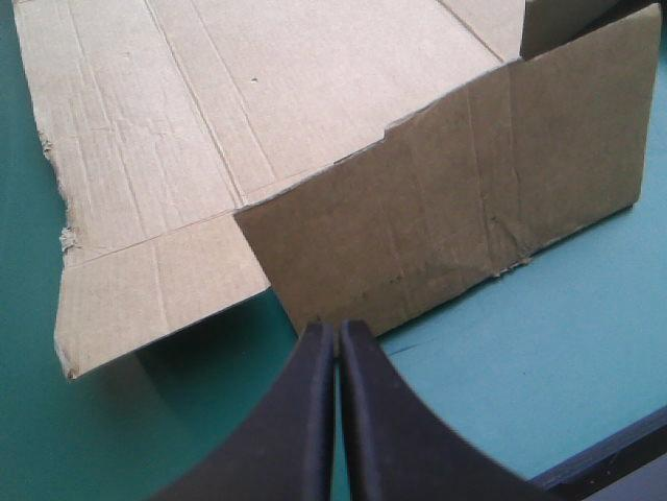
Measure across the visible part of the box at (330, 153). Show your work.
Physical size ≈ 31.5 cm
Opposite edges: (59, 187), (647, 115)
Size in the image = √((647 − 59)² + (187 − 115)²) = 592 px
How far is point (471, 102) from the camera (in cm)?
18.6
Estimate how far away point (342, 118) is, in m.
0.314
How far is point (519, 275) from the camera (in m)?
0.244
